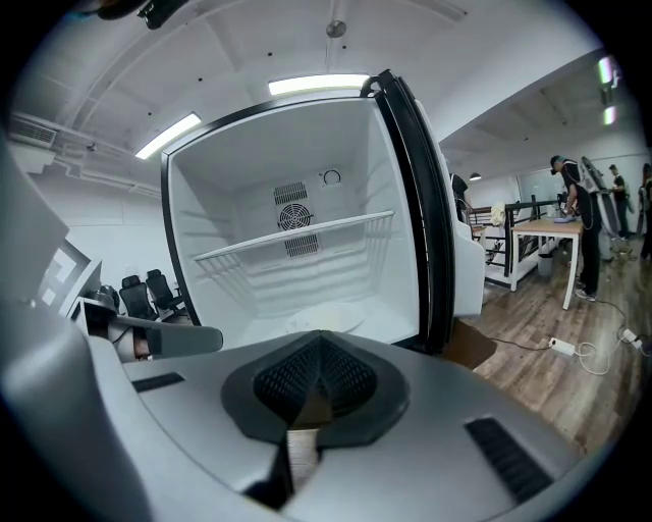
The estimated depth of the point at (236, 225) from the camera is 39.8 cm.
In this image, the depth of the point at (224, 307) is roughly 28.7 cm.
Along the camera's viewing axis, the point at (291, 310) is 43.7 cm out.
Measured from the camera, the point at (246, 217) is 40.3 cm away.
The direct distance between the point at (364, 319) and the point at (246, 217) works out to 40.6 cm.
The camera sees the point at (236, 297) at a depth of 34.4 cm.
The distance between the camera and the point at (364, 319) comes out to 31.9 cm.
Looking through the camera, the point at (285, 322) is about 36.6 cm away.
